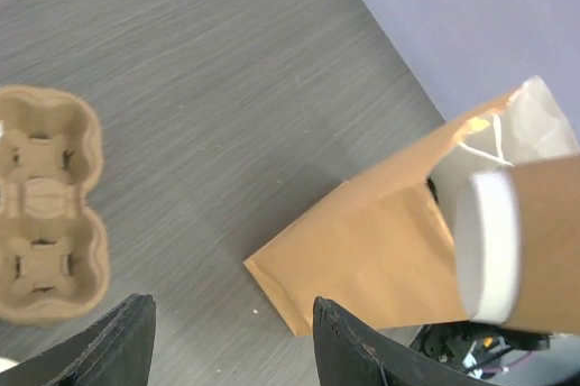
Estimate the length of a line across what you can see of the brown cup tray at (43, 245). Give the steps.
True span ≈ 21.6 cm
Edges: (40, 324), (47, 88)
Apparent span = √((47 − 40)² + (324 − 88)²) = 236 px
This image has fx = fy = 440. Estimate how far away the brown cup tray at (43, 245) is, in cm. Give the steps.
Distance from the camera = focal length × true span ÷ apparent span = 440 × 21.6 ÷ 236 = 40.3 cm
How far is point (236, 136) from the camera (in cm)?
55.9
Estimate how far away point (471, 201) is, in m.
0.172
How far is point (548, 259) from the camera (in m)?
0.151
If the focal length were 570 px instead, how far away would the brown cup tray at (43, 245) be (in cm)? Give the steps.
Distance from the camera = focal length × true span ÷ apparent span = 570 × 21.6 ÷ 236 = 52.2 cm
